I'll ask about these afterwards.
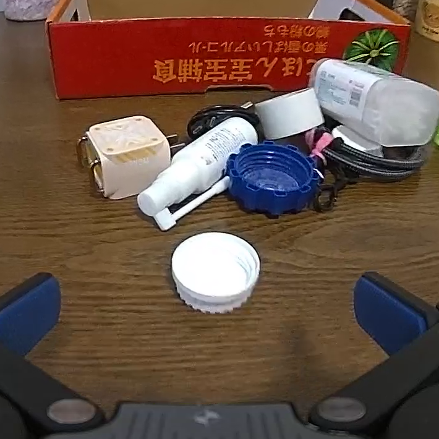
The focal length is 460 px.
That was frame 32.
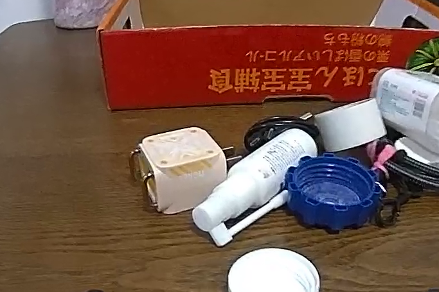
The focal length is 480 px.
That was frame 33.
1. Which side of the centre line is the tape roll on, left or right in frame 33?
Right.
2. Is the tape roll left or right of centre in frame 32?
Right.
